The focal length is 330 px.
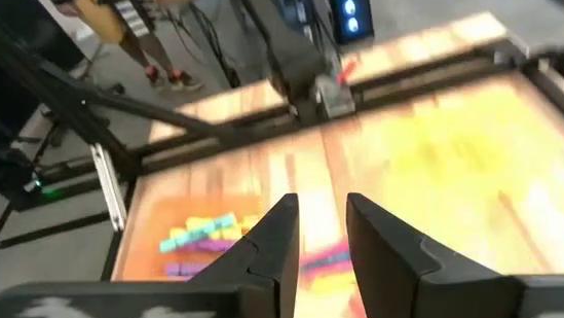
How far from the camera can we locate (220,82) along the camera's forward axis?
1739 millimetres

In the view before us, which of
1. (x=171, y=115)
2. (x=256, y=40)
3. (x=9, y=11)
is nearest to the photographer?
(x=171, y=115)

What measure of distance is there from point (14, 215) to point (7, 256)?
0.332 meters

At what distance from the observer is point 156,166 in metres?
0.659

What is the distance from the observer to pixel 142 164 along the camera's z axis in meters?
0.672

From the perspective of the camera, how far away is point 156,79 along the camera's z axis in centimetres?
261.5

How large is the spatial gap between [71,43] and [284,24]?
3.275 meters

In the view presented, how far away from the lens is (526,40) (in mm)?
1747

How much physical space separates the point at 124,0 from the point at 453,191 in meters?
1.590

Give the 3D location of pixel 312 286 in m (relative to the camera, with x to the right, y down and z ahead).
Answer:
(0.040, 0.162, 0.427)

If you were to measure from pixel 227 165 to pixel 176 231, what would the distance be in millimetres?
150

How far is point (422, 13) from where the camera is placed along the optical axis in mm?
2201

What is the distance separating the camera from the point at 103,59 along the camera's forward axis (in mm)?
3233

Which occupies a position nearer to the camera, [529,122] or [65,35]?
[529,122]

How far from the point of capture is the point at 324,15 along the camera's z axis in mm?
2091

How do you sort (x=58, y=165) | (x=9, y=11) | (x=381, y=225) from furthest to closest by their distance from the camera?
1. (x=9, y=11)
2. (x=58, y=165)
3. (x=381, y=225)

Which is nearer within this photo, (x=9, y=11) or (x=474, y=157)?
(x=474, y=157)

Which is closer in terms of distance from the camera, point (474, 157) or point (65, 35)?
point (474, 157)

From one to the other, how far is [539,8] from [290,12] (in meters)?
1.522

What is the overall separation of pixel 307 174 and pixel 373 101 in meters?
0.177

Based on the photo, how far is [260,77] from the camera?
1.854 meters

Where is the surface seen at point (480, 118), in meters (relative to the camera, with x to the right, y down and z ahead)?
(0.312, -0.063, 0.508)

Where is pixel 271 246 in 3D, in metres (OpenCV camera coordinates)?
(-0.002, 0.018, 0.070)
